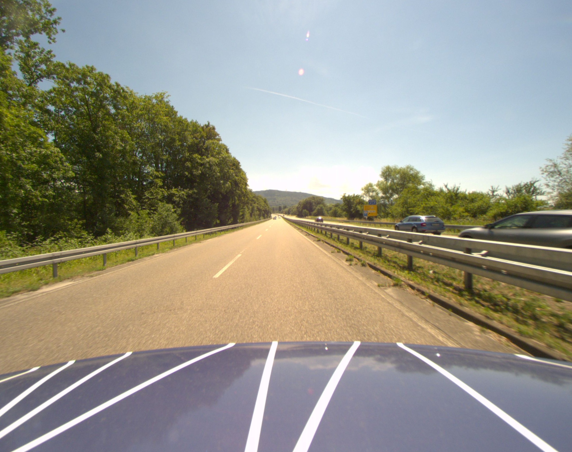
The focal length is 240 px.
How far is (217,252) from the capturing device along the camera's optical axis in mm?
12110

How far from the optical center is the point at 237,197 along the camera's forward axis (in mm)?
43339

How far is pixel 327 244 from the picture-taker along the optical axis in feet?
43.1

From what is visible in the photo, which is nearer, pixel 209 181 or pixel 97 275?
pixel 97 275

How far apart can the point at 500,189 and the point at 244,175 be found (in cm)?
3529

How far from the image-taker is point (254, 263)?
8.93 metres

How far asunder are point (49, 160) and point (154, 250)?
985 centimetres

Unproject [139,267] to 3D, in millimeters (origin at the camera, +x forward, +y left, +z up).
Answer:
(8708, 5402, -1530)

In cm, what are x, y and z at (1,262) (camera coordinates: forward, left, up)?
(778, 961, -124)

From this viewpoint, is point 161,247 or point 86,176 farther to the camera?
point 86,176

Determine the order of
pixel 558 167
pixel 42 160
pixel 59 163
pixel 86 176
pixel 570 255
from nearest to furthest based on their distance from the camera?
pixel 570 255 < pixel 42 160 < pixel 59 163 < pixel 558 167 < pixel 86 176

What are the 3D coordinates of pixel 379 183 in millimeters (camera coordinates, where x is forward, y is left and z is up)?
(56214, -21195, 9784)

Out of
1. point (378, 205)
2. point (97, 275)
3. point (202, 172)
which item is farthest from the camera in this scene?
point (378, 205)

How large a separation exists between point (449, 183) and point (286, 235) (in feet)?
62.5

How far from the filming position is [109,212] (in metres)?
21.0

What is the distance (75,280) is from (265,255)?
6486mm

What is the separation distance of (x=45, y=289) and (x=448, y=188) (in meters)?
32.6

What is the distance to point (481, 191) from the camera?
84.6 feet

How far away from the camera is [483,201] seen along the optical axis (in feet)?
77.5

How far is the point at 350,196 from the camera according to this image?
68153 millimetres

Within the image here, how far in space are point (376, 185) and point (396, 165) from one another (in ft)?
22.2

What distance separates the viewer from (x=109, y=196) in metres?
21.6

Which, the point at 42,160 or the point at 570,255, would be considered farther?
the point at 42,160
